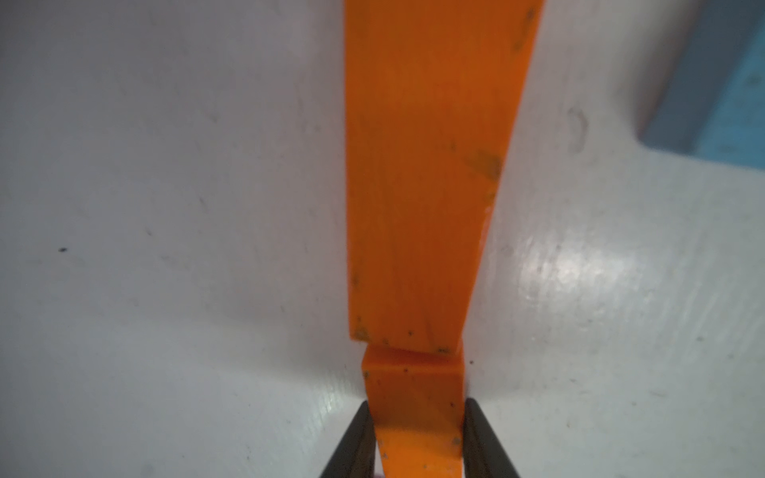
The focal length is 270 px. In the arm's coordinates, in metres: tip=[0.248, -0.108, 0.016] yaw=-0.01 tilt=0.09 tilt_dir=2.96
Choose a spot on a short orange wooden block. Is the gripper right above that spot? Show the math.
Short orange wooden block: at (413, 417)
Going straight down, the gripper lands at: (406, 407)
Gap right in the image: about 0.004 m
Gap up in the image: about 0.013 m, ignoring height (the point only appears below the landing spot because of the viewpoint)
Image right, in the arm's axes = (cos(yaw), sin(yaw)) = (cos(-0.01), sin(-0.01)) = (1.000, -0.010)
Image up, in the arm's axes = (-sin(yaw), cos(yaw)) = (0.010, 1.000)
Move = gap right * image right + gap up * image up = 0.004 * (1.000, -0.010) + 0.013 * (0.010, 1.000) = (0.004, 0.013) m
Goal = tip + move = (0.248, -0.108) + (0.004, 0.013) = (0.252, -0.095) m
Distance to move = sqrt(0.004^2 + 0.013^2) = 0.014 m
Lined up (within 0.02 m)? 0.014 < 0.02, so yes
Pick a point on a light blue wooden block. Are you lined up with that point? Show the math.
Light blue wooden block: at (724, 82)
Going straight down, the gripper lands at: (406, 407)
Gap right in the image: about 0.051 m
Gap up in the image: about 0.092 m
Image right, in the arm's axes = (cos(yaw), sin(yaw)) = (cos(-0.01), sin(-0.01)) = (1.000, -0.010)
Image up, in the arm's axes = (-sin(yaw), cos(yaw)) = (0.010, 1.000)
Move = gap right * image right + gap up * image up = 0.051 * (1.000, -0.010) + 0.092 * (0.010, 1.000) = (0.052, 0.091) m
Goal = tip + move = (0.248, -0.108) + (0.052, 0.091) = (0.300, -0.017) m
Distance to move = sqrt(0.052^2 + 0.091^2) = 0.105 m
Lined up (within 0.02 m)? 0.105 >= 0.02, so no
